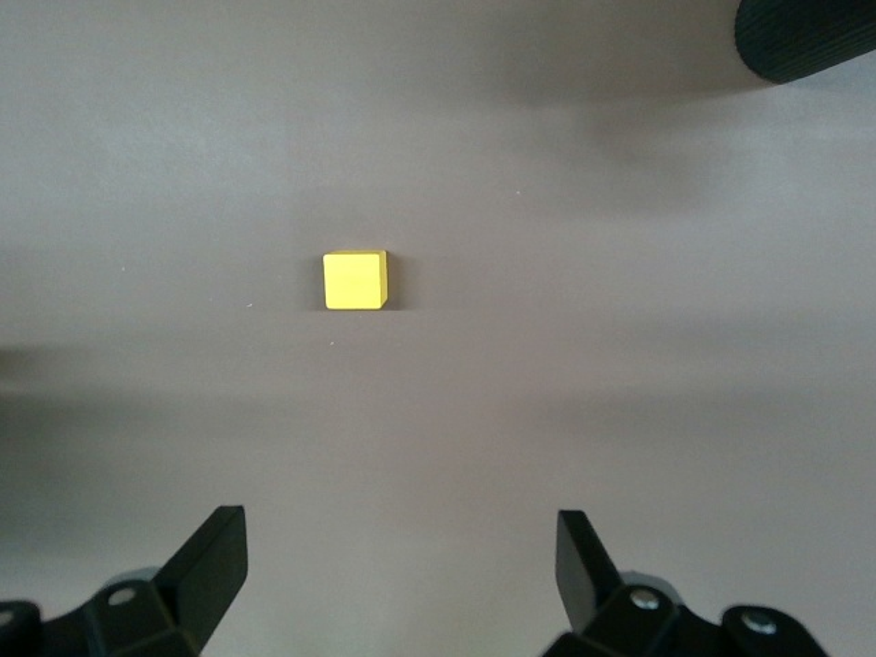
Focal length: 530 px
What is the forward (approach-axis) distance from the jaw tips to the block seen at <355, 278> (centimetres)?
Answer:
31.9
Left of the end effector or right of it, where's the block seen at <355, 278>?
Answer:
left
